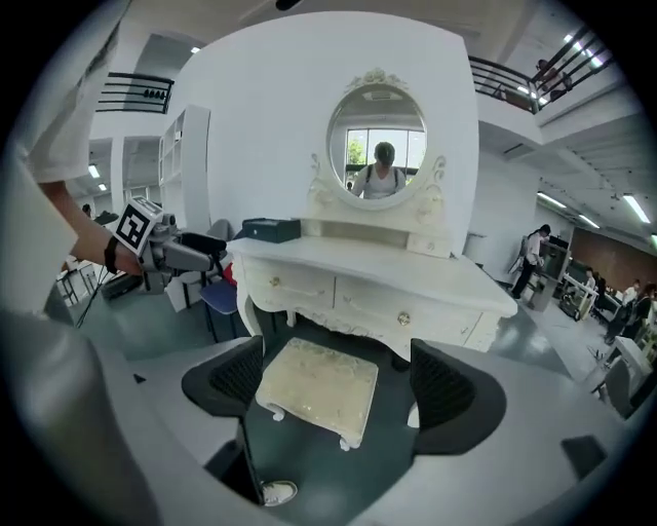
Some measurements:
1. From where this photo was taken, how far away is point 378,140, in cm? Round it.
58cm
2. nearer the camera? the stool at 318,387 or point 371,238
the stool at 318,387
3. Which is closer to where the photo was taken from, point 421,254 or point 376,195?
point 421,254
